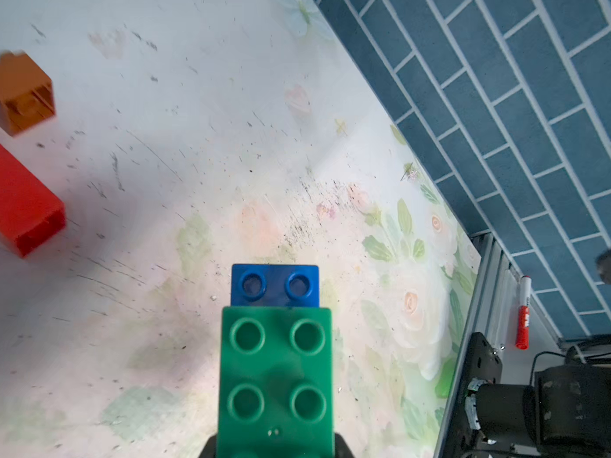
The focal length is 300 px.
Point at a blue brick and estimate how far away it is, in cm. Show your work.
Location: (275, 286)
Endpoints: (231, 284), (318, 286)
Size in the image = √((318 − 231)² + (286 − 284)²) = 87 px
Actual size ≈ 2.8 cm
Distance from the camera = focal length × actual size ÷ size in the image = 300 × 2.8 ÷ 87 = 9.7 cm
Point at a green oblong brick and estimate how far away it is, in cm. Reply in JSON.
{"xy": [278, 399], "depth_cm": 7.8}
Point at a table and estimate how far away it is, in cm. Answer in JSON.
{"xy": [181, 125], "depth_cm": 25.2}
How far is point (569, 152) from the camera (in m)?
0.416
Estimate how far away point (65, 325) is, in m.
0.179
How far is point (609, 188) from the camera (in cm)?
41.5
